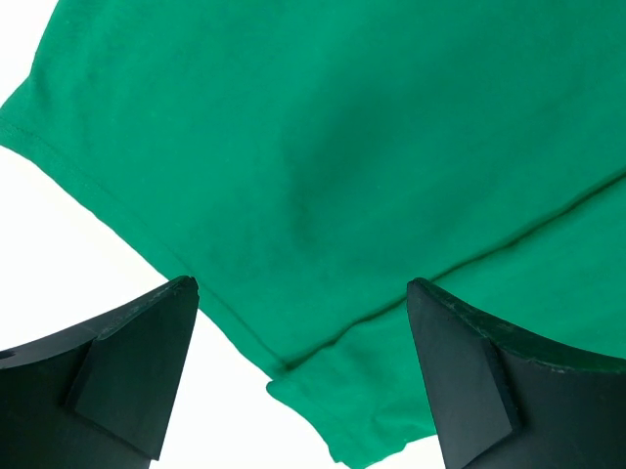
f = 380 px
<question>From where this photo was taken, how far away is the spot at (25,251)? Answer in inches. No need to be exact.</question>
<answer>I'd estimate 11 in.</answer>
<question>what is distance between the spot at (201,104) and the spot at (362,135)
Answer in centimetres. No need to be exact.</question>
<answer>Straight line: 9 cm.</answer>
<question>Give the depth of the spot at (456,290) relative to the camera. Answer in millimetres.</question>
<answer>It's about 206 mm away.</answer>
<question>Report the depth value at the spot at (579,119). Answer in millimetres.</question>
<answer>It's about 163 mm away.</answer>
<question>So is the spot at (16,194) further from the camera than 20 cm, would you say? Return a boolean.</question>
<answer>true</answer>
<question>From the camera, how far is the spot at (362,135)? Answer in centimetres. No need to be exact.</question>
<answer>Its depth is about 19 cm.</answer>
